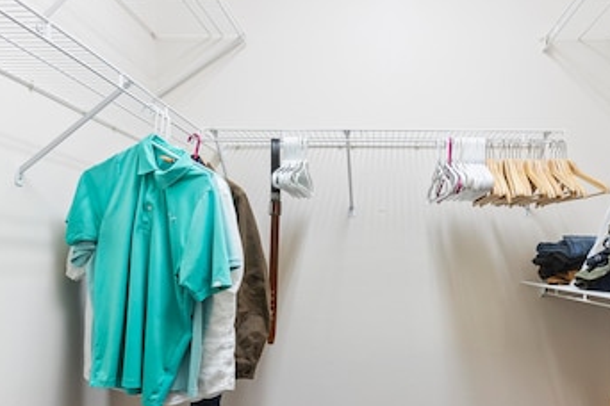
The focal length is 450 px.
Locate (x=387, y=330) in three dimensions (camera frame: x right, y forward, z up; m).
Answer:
(0.38, 1.95, -0.58)

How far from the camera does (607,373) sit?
1.76 m

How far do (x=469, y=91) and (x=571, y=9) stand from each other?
51 cm

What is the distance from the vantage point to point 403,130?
6.57ft

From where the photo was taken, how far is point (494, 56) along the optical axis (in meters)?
2.03

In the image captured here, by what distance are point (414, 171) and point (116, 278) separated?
1.27 metres

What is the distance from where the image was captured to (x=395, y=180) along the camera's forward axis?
6.71 feet

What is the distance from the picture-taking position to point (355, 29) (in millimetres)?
2143

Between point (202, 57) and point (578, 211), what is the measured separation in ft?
6.06

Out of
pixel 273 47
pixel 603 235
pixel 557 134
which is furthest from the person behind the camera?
pixel 273 47

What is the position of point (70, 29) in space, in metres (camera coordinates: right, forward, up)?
(-0.73, 1.68, 0.54)

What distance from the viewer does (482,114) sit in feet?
6.59

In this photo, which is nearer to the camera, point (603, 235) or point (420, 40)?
point (603, 235)

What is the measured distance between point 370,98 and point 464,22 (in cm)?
55

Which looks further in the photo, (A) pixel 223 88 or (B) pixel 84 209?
(A) pixel 223 88

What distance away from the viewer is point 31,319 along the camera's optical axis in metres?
1.41

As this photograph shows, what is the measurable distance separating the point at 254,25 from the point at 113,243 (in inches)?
49.0

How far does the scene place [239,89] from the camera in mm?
2198

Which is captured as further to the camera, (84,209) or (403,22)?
(403,22)

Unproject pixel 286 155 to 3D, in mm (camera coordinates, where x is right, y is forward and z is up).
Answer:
(-54, 1869, 178)

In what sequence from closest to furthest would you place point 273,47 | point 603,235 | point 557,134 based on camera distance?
point 603,235 < point 557,134 < point 273,47

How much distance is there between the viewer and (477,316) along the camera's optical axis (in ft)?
6.20

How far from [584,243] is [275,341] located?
4.49ft
